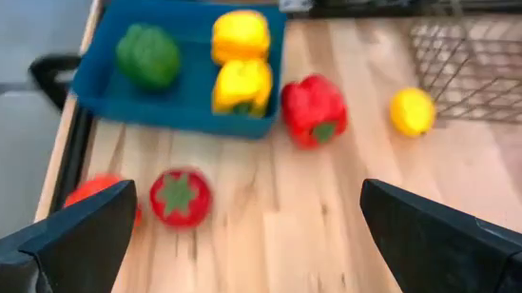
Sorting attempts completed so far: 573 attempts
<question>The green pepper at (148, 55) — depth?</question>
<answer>38.6 centimetres</answer>
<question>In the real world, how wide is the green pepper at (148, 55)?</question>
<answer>8.3 centimetres</answer>
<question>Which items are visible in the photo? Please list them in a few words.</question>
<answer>Blue bin, peppers, tomatoes, yellow round item, wire basket</answer>
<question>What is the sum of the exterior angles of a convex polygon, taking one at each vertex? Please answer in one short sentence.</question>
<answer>The exterior angles of a convex polygon sum to 360 degrees.</answer>
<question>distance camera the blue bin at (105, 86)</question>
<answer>43.9 centimetres</answer>
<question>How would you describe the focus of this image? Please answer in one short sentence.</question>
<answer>The image is noticeably blurry, with soft edges on the objects.</answer>
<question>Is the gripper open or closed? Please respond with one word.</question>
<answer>Open</answer>
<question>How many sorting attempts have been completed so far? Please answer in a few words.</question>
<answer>573 attempts</answer>
